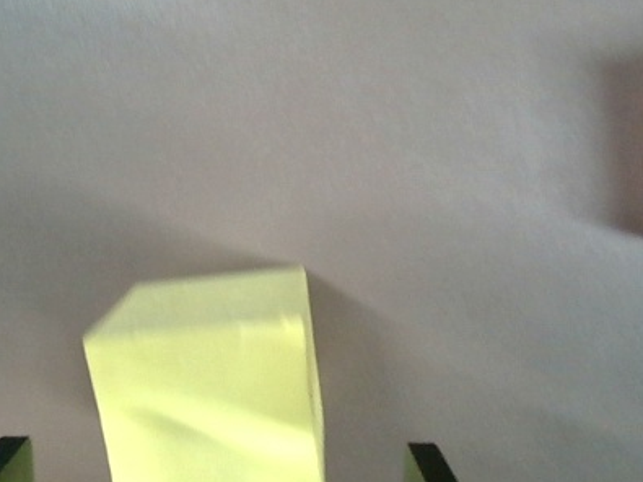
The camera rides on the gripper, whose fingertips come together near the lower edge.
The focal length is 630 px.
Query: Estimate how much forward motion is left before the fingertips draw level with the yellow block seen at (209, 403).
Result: ~17 mm.
